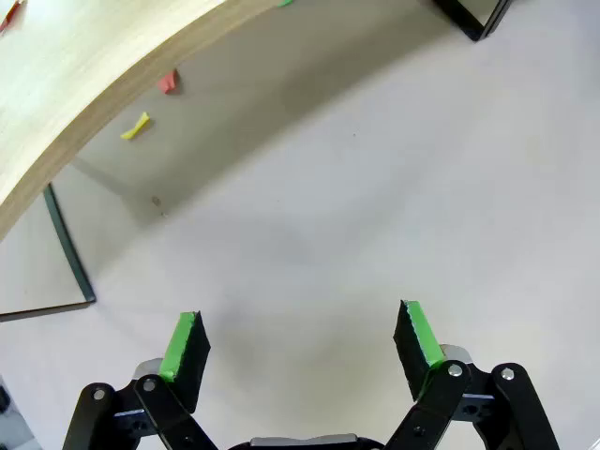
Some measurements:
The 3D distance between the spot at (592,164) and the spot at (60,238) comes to 48.2 cm.
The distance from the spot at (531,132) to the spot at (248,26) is 25.2 cm.
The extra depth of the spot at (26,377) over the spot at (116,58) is 17.1 cm.
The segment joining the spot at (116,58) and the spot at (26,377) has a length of 36.5 cm.
